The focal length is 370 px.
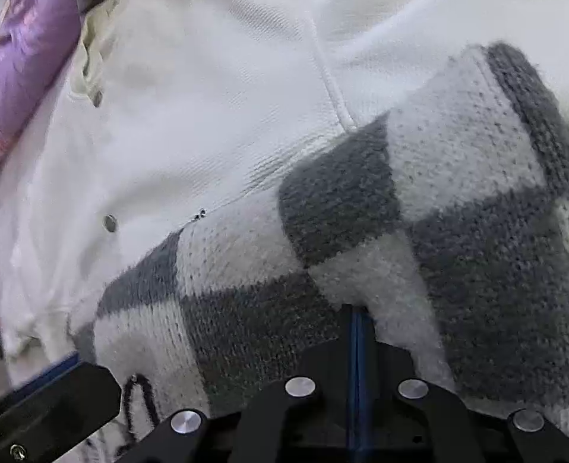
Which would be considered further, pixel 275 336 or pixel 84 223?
pixel 84 223

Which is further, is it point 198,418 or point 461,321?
point 461,321

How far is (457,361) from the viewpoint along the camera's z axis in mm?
98

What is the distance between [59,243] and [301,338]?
0.419 meters

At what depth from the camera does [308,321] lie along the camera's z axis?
0.123 meters

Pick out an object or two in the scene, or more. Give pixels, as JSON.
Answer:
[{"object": "sweater", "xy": [415, 219]}]

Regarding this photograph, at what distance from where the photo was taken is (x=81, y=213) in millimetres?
377

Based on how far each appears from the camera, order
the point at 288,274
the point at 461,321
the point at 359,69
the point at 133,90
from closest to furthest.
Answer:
the point at 461,321
the point at 288,274
the point at 359,69
the point at 133,90

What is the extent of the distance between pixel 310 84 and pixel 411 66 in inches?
2.41

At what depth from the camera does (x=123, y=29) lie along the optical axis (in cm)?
34.8

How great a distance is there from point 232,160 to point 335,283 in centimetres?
14.7

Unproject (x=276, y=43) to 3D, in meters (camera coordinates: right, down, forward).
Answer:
(-0.010, -0.127, 0.227)

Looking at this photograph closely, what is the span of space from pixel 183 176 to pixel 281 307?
0.174 meters

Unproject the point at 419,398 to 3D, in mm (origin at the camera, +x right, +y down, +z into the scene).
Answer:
(29, 38, 72)

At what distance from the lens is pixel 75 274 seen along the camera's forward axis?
378 mm

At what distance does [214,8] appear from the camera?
0.274 metres

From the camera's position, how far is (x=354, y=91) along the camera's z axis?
0.628ft

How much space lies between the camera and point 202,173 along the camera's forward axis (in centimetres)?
25.7
